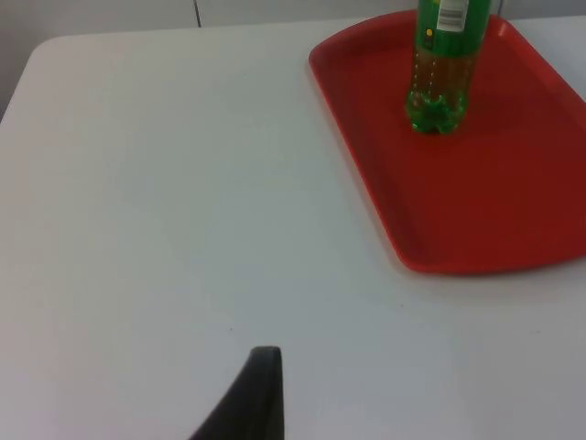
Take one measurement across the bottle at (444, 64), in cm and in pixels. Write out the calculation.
Real span ≈ 5.7 cm
Endpoints: (413, 61), (474, 68)
Span in pixels = √((474 − 413)² + (68 − 61)²) = 61 px
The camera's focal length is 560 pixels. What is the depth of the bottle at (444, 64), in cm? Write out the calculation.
Depth = focal length × real span ÷ span in pixels = 560 × 5.7 ÷ 61 = 52.3 cm
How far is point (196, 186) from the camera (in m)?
0.551
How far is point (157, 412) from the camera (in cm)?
40.5
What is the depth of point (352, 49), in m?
0.678
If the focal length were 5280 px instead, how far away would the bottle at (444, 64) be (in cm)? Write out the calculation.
Depth = focal length × real span ÷ span in pixels = 5280 × 5.7 ÷ 61 = 493.4 cm
